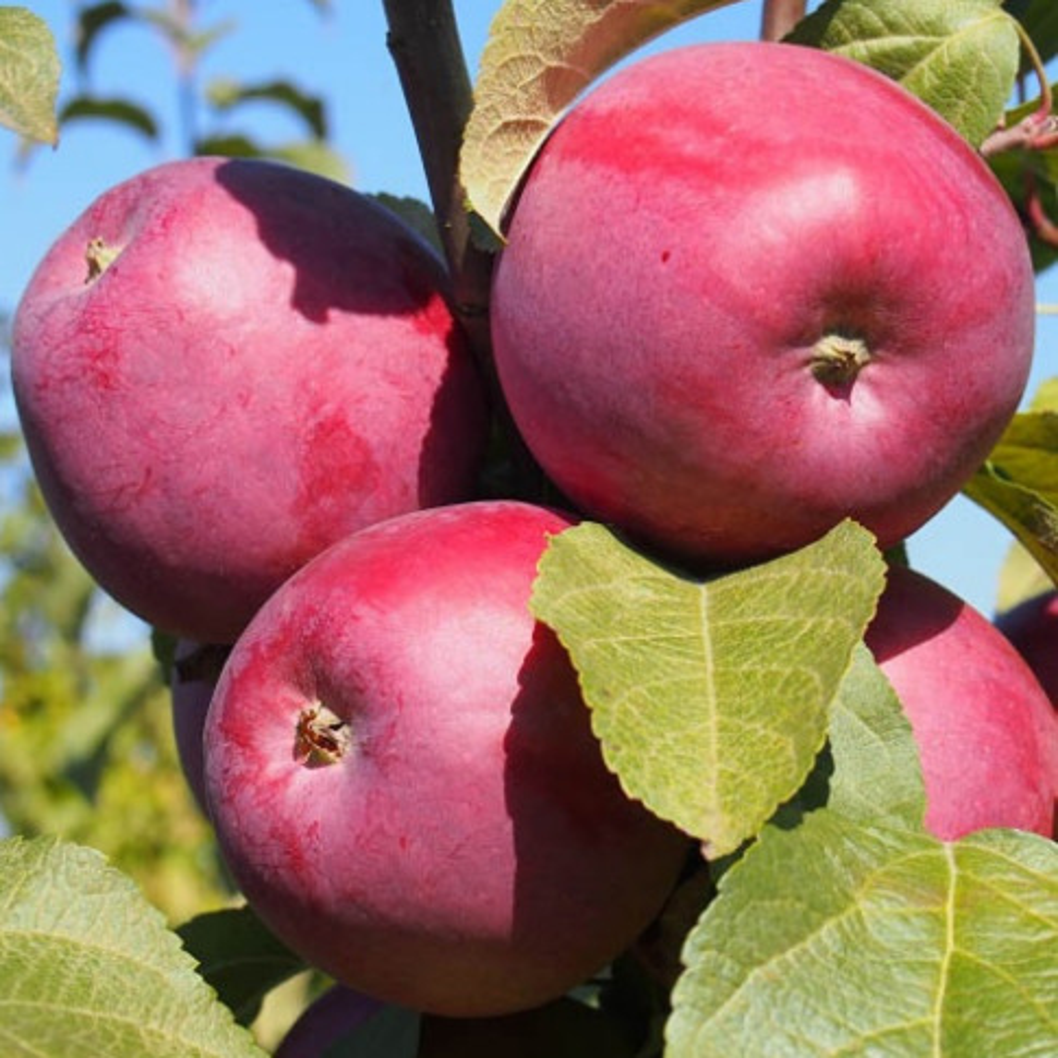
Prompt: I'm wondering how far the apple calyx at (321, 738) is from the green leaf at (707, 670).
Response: 60 mm

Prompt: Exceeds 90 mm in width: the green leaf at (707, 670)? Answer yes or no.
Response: no

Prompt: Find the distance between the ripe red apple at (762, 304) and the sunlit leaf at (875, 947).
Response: 93 mm

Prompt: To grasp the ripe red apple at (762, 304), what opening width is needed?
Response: 79 mm

